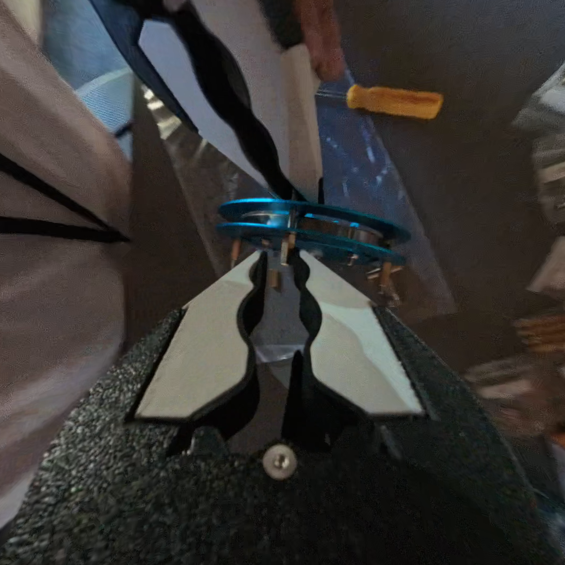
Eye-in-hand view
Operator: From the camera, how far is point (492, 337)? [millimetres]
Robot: Somewhere near 216 mm.
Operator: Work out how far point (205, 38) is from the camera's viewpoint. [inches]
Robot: 4.6 in or so.
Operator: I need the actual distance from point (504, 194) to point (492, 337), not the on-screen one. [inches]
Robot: Straight line: 4.3 in.
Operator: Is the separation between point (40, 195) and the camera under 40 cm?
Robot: yes
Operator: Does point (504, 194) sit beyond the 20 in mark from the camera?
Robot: no
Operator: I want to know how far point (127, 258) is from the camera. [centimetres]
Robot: It's roughly 28.9 cm from the lens.
